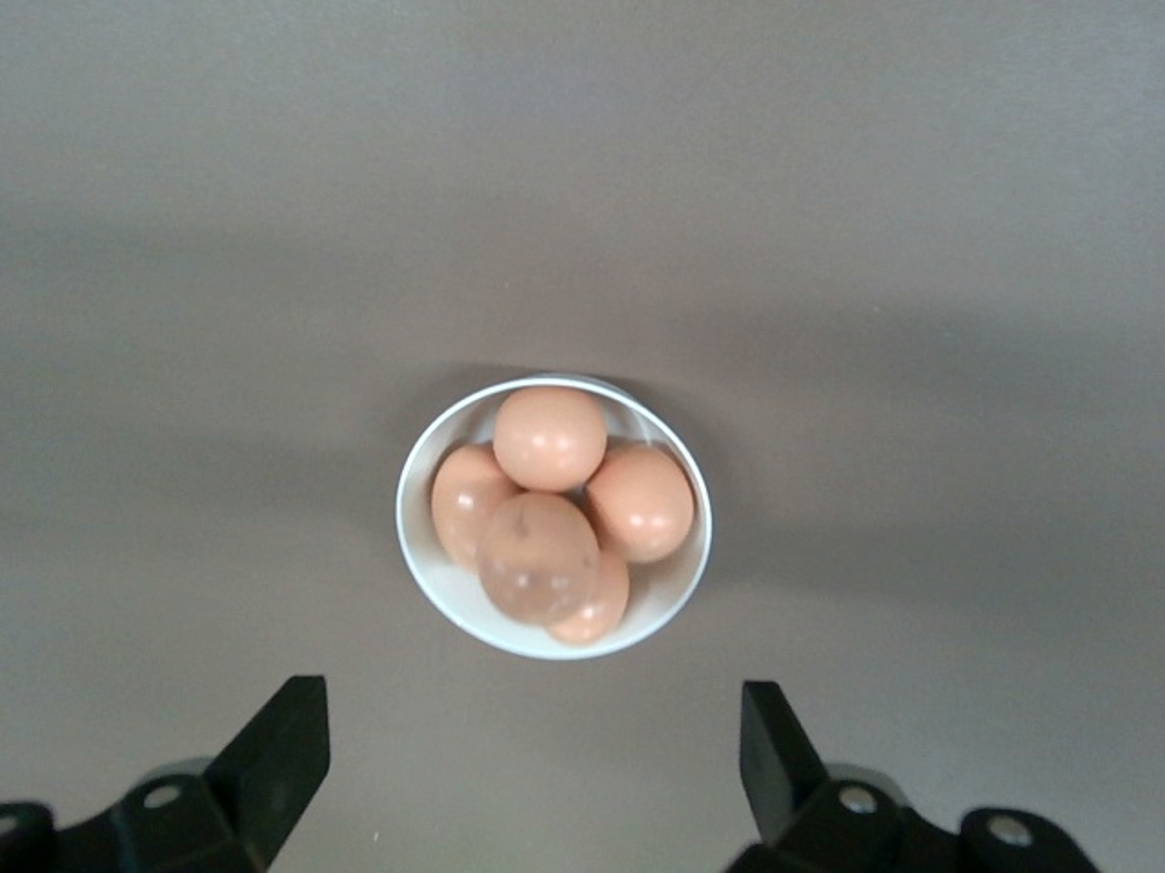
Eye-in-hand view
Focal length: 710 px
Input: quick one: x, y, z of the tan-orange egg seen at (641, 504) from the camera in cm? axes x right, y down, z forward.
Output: (2.0, 2.4, 25.5)
